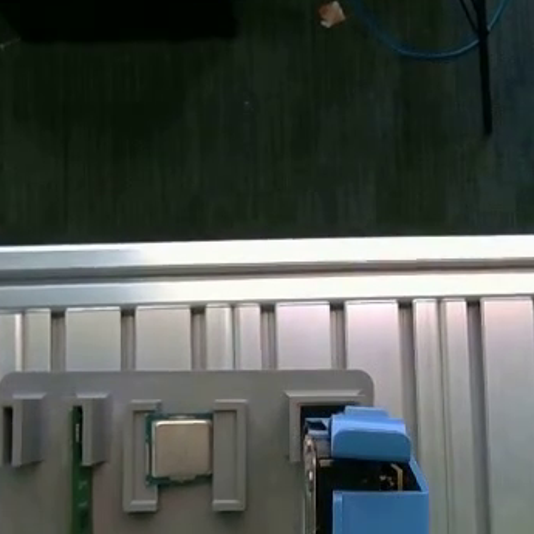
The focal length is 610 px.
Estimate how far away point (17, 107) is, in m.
1.17
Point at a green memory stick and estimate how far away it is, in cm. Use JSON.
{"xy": [76, 522], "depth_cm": 30.7}
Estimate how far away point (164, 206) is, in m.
1.16
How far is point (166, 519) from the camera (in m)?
0.33
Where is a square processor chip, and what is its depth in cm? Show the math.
Position in the image: (183, 448)
Opposite edges: (179, 417), (179, 482)
Span in the image = 482 − 417 = 65 px
Physical span ≈ 3.5 cm
Distance from the camera = focal length × physical span / span in the image = 610 × 3.5 / 65 = 32.8 cm
